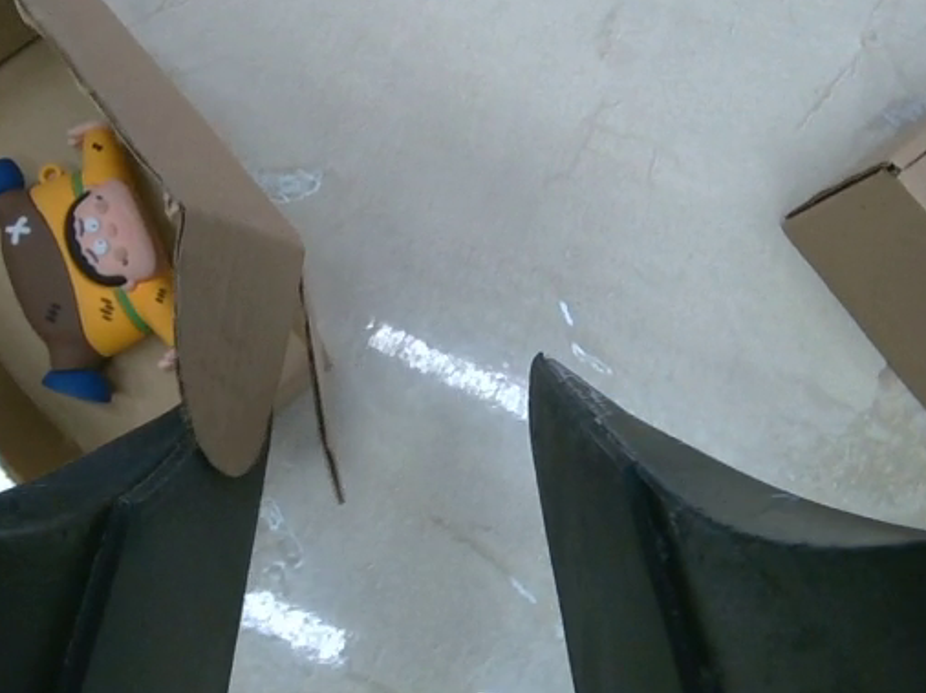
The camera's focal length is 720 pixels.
Query: does the tool need to go right to center on the box near 888,234
Reply YES or NO.
Result: YES
Query: In gripper-forward terms, how far away is the box near 888,234 from the tips? (Unit: millimeters)
Result: 79 mm
